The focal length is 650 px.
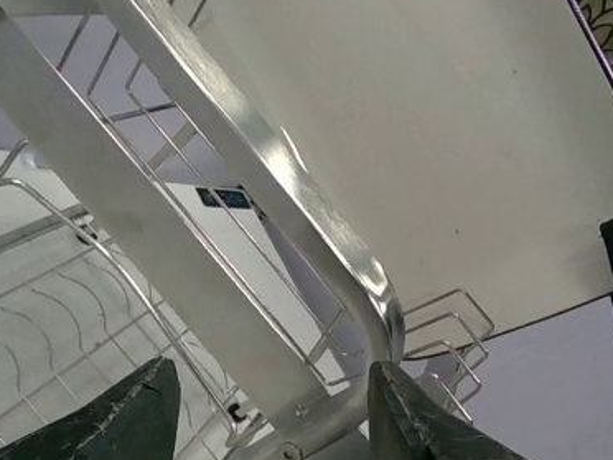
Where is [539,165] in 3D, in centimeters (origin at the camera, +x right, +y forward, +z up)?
(10.2, 28.8, 2.8)

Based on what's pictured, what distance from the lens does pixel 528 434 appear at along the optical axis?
2.766 feet

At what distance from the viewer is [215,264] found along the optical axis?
225 mm

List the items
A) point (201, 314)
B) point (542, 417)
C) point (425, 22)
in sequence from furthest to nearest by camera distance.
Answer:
point (542, 417) > point (425, 22) > point (201, 314)

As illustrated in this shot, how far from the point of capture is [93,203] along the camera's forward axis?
0.231 metres

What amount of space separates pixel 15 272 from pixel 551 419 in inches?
26.38

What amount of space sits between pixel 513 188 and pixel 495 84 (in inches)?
1.81

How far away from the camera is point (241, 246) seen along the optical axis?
93.5 cm

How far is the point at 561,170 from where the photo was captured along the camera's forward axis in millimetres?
284

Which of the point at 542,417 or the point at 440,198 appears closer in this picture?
the point at 440,198

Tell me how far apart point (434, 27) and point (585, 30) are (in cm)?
6.2

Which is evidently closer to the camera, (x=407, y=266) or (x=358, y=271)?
(x=358, y=271)

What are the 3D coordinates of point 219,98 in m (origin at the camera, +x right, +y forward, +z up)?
(-0.025, 0.188, 0.037)

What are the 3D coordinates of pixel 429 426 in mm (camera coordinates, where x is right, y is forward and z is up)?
(19, 98, -30)

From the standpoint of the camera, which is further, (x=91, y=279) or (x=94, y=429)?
(x=91, y=279)

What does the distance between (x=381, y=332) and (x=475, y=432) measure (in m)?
0.093

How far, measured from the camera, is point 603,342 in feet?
2.619

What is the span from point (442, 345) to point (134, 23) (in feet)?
0.696

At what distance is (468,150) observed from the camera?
30.0cm

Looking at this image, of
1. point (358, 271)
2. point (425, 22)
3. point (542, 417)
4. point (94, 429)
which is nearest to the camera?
point (94, 429)

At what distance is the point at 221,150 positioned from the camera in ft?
0.616

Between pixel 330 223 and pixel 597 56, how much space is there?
0.149 meters

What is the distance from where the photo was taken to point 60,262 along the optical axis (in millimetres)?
665
